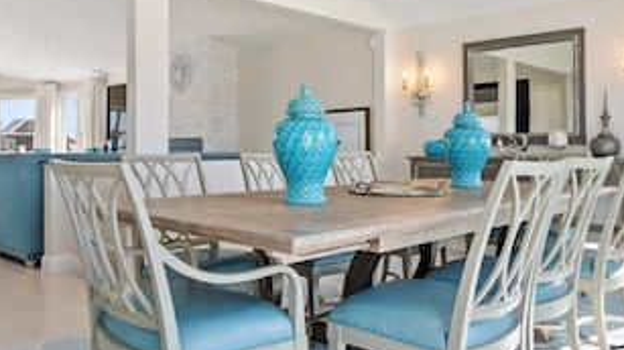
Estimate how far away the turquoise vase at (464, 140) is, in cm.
268.4
